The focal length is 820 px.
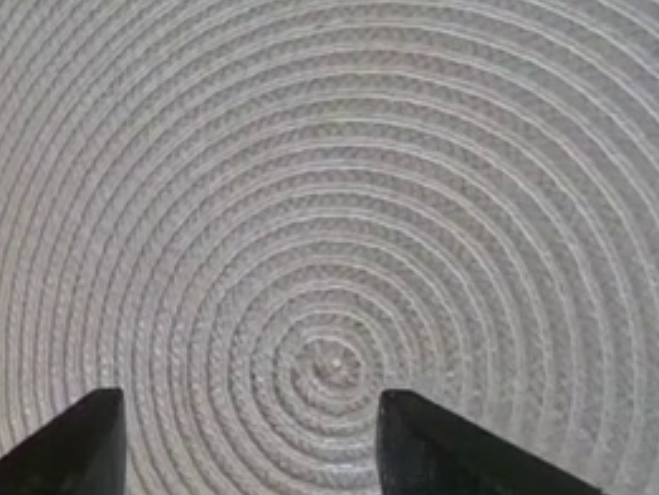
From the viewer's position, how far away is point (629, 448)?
183mm

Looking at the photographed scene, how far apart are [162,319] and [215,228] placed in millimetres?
29

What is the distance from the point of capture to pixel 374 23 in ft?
0.667

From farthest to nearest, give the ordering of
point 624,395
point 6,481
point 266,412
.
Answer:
point 266,412, point 624,395, point 6,481

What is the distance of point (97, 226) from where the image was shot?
0.734 feet

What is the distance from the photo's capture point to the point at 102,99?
8.87 inches

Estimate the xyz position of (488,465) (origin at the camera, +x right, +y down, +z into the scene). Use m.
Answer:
(0.015, 0.022, 0.084)

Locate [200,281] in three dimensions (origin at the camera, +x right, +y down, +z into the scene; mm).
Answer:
(-34, 9, 213)

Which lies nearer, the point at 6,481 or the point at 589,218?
the point at 6,481

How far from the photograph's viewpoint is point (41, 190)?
23.0 cm

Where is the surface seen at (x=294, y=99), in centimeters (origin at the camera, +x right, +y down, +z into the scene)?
(-1.0, -3.7, 20.8)

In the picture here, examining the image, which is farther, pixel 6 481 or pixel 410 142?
pixel 410 142

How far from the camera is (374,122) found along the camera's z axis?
20.2cm

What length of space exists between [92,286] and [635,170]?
13.7cm

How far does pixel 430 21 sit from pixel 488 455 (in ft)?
0.440

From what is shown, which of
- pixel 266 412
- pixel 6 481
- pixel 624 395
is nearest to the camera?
pixel 6 481

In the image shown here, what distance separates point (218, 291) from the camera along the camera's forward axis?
212 millimetres

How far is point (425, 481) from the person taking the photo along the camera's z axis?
92 millimetres

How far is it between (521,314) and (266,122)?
0.252ft

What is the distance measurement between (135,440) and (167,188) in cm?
7.0

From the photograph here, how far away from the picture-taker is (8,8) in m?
0.237
